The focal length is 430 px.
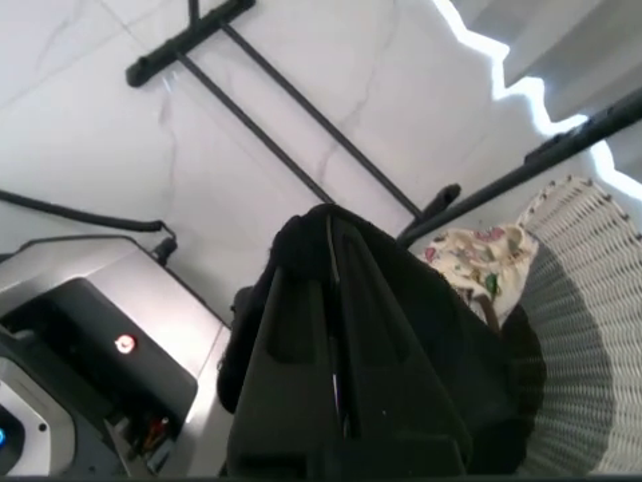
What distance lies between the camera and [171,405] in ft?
2.123

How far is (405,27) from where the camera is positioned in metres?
1.207

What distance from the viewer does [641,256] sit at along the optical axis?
0.659 meters

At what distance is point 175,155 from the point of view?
0.978 meters

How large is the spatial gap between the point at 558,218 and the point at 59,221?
96.1 centimetres

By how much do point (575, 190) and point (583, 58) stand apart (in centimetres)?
58.5

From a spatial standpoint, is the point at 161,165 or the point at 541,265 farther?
the point at 161,165

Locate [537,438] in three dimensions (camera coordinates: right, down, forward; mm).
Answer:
(393, 361, 821)

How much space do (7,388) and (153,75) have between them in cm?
82.9

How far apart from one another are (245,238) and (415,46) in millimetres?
715

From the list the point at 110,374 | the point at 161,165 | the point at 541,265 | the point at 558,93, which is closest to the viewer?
the point at 110,374

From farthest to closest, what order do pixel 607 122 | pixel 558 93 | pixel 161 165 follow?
pixel 558 93 > pixel 161 165 > pixel 607 122

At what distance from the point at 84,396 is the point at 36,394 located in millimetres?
80

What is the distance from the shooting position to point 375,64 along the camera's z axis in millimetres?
1163

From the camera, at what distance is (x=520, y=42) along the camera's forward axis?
1.150 meters

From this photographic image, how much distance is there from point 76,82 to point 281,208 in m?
0.562

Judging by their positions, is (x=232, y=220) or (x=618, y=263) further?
(x=232, y=220)

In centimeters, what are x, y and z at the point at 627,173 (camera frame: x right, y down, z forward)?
(81.3, -18.0, 121.4)

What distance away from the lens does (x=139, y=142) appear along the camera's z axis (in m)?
0.964

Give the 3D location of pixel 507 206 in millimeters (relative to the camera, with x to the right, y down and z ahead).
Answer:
(480, -89, 1166)

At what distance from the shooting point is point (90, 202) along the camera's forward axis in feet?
2.964

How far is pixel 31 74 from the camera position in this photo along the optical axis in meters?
0.935

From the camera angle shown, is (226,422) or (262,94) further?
(262,94)
